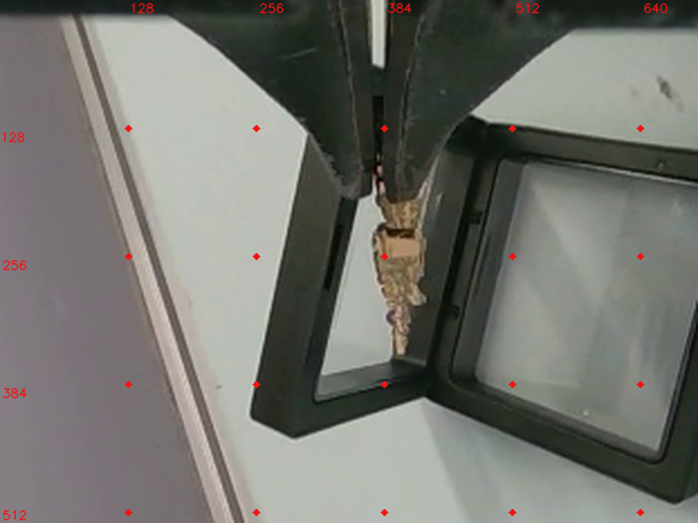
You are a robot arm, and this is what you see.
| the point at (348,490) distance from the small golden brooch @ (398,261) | 124 millimeters |
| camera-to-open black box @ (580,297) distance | 198 millimeters |
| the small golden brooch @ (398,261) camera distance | 146 millimeters |
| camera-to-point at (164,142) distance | 336 millimeters |
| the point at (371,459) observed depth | 245 millimeters |
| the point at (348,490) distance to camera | 251 millimeters |
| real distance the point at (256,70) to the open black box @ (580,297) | 127 millimeters |
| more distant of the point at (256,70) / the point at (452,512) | the point at (452,512) |
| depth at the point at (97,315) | 388 millimeters |
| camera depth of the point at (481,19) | 76 millimeters |
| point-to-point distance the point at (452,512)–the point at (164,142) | 185 millimeters |
